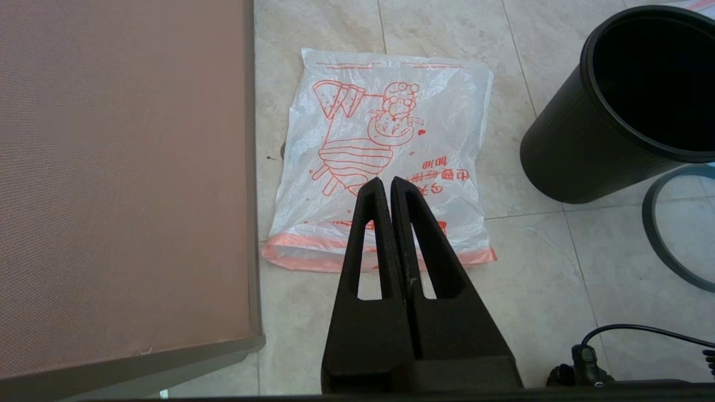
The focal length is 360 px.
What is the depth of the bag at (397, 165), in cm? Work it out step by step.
Actual size ≈ 35.8 cm
Endpoints: (284, 157), (474, 171)
Size in the image = √((474 − 284)² + (171 − 157)²) = 191 px
Distance from the camera = focal length × actual size ÷ size in the image = 360 × 35.8 ÷ 191 = 67.5 cm
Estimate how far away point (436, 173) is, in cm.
61.8
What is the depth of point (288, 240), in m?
0.585
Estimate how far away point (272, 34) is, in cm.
84.3
